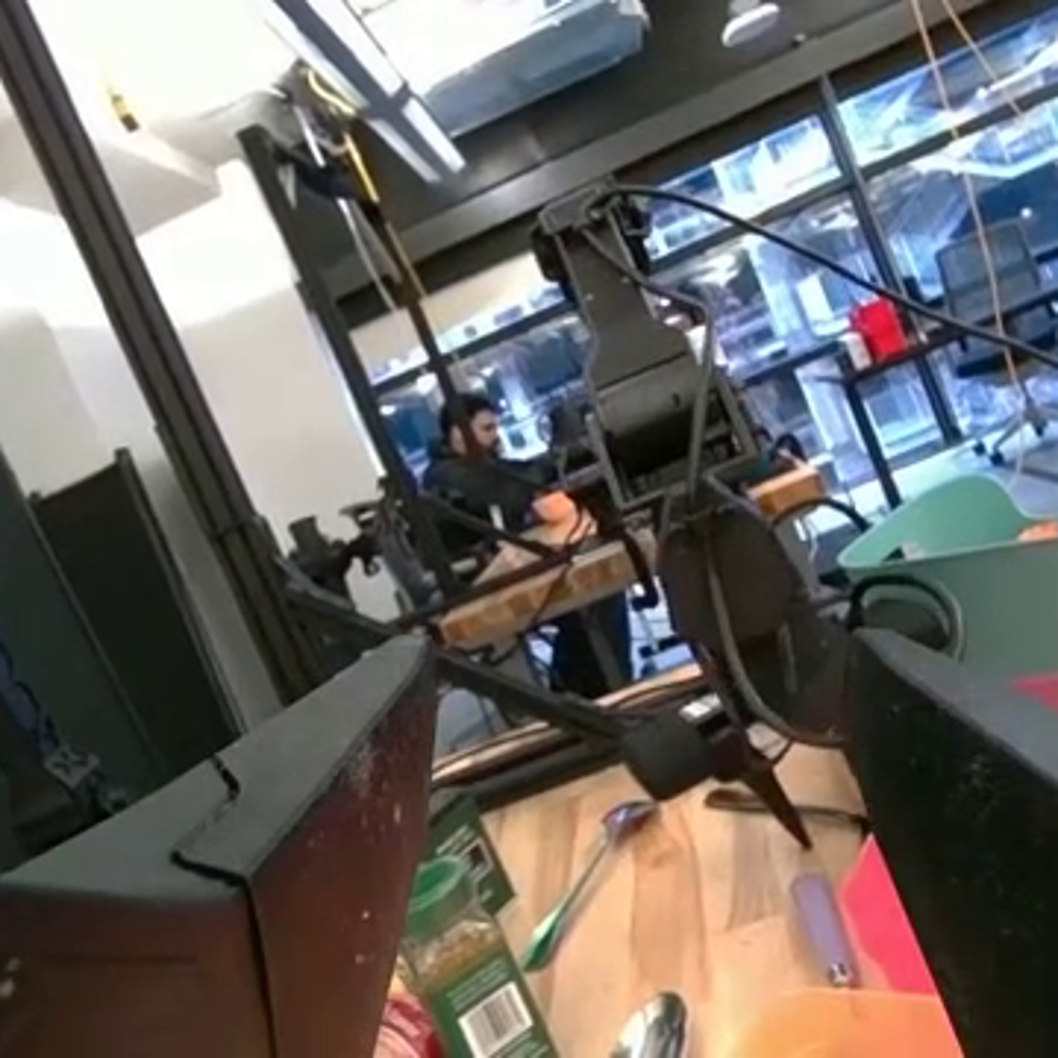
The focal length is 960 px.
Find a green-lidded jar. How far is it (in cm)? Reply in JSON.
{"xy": [459, 959], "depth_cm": 41.8}
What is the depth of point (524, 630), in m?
1.856
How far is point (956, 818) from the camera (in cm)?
8.2
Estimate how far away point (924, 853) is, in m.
0.088
